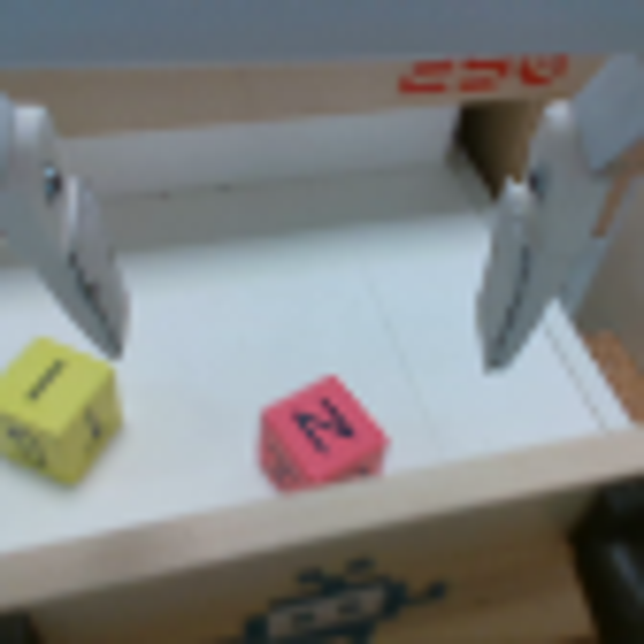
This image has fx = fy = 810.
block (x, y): (318, 433)
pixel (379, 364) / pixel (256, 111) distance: 11.9 cm
